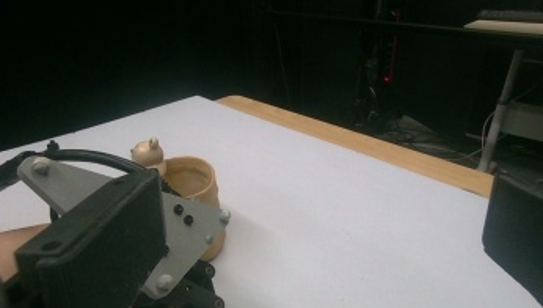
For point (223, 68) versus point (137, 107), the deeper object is point (223, 68).
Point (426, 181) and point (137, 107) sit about 4ft from each other.
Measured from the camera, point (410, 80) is 7ft away.
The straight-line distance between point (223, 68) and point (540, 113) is 5ft.
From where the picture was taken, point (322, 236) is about 1ft away.
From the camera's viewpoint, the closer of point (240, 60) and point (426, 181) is point (426, 181).
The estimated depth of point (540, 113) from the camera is 5ft.
